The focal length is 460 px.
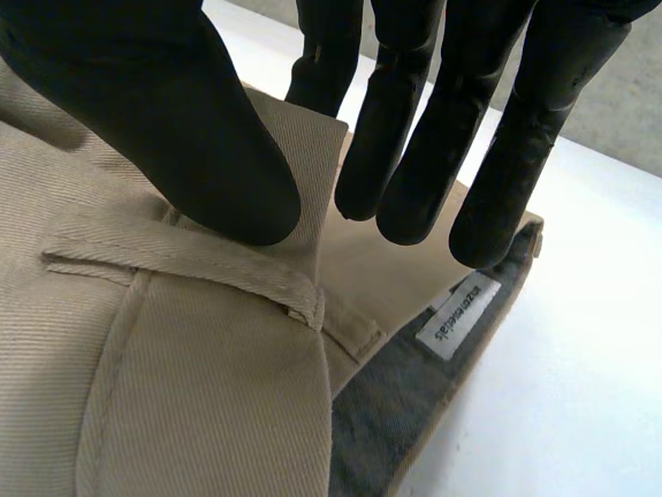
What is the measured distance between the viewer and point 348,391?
17.0cm

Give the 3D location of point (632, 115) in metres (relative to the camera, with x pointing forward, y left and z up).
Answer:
(0.530, -0.359, 0.158)

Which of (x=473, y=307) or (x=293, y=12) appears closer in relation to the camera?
(x=473, y=307)

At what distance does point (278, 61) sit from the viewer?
512mm

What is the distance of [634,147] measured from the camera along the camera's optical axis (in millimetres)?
541

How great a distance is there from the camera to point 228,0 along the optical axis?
28.88 inches

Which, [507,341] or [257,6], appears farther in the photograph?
[257,6]

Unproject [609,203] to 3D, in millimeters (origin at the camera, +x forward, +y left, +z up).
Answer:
(412, -258, 42)

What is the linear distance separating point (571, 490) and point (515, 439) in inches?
0.93

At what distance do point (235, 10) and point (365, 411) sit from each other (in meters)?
0.692

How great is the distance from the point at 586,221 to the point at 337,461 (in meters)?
0.308

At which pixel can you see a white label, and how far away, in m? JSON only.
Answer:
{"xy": [457, 316], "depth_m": 0.216}

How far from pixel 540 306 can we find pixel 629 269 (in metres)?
0.114

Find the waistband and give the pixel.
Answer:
(229,375)

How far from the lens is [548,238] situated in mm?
316

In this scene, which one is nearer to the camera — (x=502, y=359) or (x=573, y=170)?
(x=502, y=359)

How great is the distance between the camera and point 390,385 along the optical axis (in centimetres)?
17.6

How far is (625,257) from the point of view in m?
0.323

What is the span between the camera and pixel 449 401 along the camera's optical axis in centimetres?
17.6
